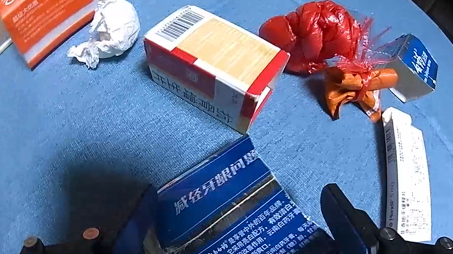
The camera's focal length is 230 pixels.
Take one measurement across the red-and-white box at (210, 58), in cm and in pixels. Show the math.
Physical size: about 6.2 cm
Edges: (186, 100), (232, 23)
Size in the image = sqrt((232 - 186)^2 + (100 - 23)^2) = 90 px
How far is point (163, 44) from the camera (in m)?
0.13
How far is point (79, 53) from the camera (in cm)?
15.4
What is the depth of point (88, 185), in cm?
12.2
